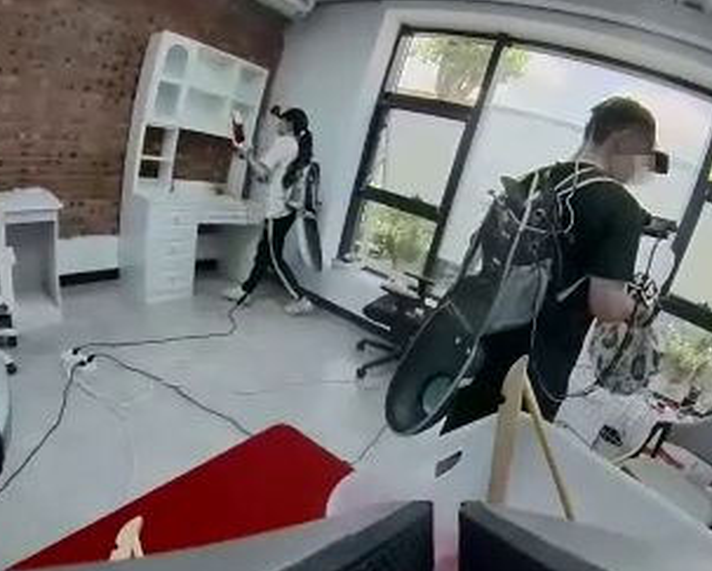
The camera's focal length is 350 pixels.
What depth would a depth sensor at the camera report for the spot at pixel <231, 57>? Report lengths in metres.
2.91 metres

Where along the depth axis is the spot at pixel <353, 172>, counting from the camera? Report lengths in metres.
3.36 metres

If you measured from the camera, would the spot at pixel <433, 19> or the spot at pixel <647, 130> be closer?
The spot at pixel <647, 130>

Please give distance of the spot at pixel <182, 71> from the spot at pixel <179, 226>. Report lengths in metres.
1.22 metres

